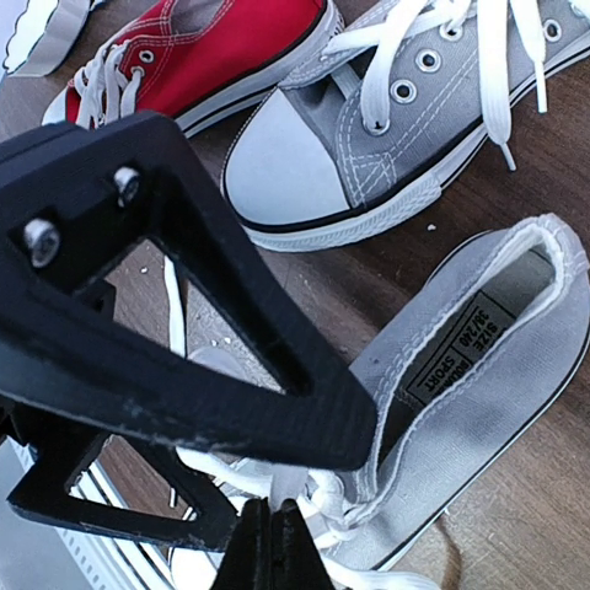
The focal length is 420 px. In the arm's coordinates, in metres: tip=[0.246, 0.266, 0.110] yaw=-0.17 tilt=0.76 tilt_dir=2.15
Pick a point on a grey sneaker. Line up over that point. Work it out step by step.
Grey sneaker: at (375, 123)
Where the gripper would land: (316, 487)
Gap right in the image: about 0.015 m
Gap up in the image: about 0.119 m
Image right, in the arm's axes = (cos(yaw), sin(yaw)) = (cos(-0.17), sin(-0.17)) = (0.986, -0.169)
Image up, in the arm's axes = (-sin(yaw), cos(yaw)) = (0.169, 0.986)
Move = gap right * image right + gap up * image up = 0.015 * (0.986, -0.169) + 0.119 * (0.169, 0.986) = (0.035, 0.115) m
New position = tip + move = (0.246, 0.266) + (0.035, 0.115) = (0.281, 0.381) m
Length of the move = sqrt(0.035^2 + 0.115^2) = 0.120 m
Lined up before moving (within 0.02 m)? 0.120 >= 0.02, so no
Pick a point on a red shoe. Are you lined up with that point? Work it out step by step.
Red shoe: at (194, 62)
Where the gripper would land: (316, 487)
Gap right in the image: about -0.080 m
Gap up in the image: about 0.192 m
Image right, in the arm's axes = (cos(yaw), sin(yaw)) = (cos(-0.17), sin(-0.17)) = (0.986, -0.169)
Image up, in the arm's axes = (-sin(yaw), cos(yaw)) = (0.169, 0.986)
Move = gap right * image right + gap up * image up = -0.080 * (0.986, -0.169) + 0.192 * (0.169, 0.986) = (-0.046, 0.203) m
New position = tip + move = (0.246, 0.266) + (-0.046, 0.203) = (0.200, 0.469) m
Length of the move = sqrt((-0.046)^2 + 0.203^2) = 0.208 m
Lined up (within 0.02 m)? 0.208 >= 0.02, so no
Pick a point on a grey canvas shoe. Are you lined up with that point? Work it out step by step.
Grey canvas shoe: at (438, 368)
Where the gripper would land: (316, 487)
Gap right in the image: about 0.028 m
Gap up in the image: about 0.032 m
Image right, in the arm's axes = (cos(yaw), sin(yaw)) = (cos(-0.17), sin(-0.17)) = (0.986, -0.169)
Image up, in the arm's axes = (-sin(yaw), cos(yaw)) = (0.169, 0.986)
Move = gap right * image right + gap up * image up = 0.028 * (0.986, -0.169) + 0.032 * (0.169, 0.986) = (0.033, 0.027) m
New position = tip + move = (0.246, 0.266) + (0.033, 0.027) = (0.279, 0.293) m
Length of the move = sqrt(0.033^2 + 0.027^2) = 0.043 m
Lined up (within 0.02 m)? 0.043 >= 0.02, so no
